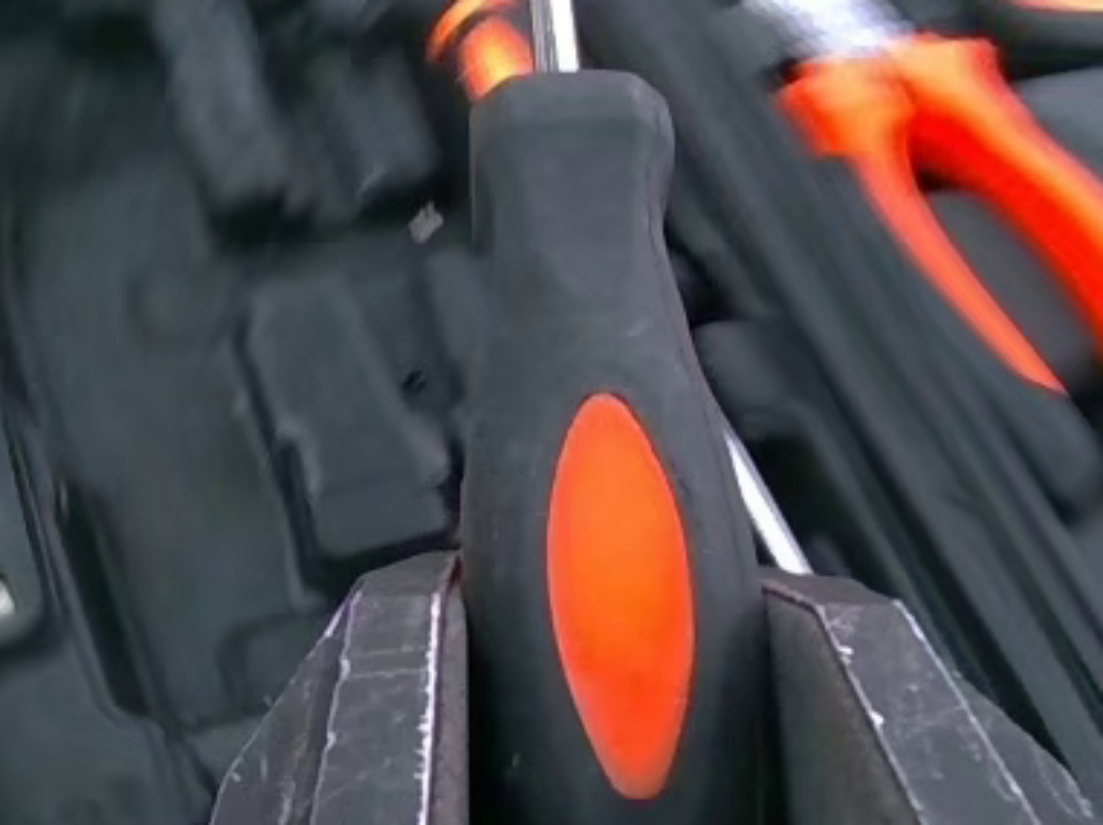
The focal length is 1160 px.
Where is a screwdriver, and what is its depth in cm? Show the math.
Location: (609, 574)
Endpoints: (473, 429), (722, 425)
Apparent span = √((722 - 473)² + (429 - 425)²) = 249 px
Actual span ≈ 1.9 cm
Distance from the camera = focal length · actual span / apparent span = 1160 · 1.9 / 249 = 8.9 cm
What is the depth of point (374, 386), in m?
0.18
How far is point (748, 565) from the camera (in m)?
0.09
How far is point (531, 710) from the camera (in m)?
0.08
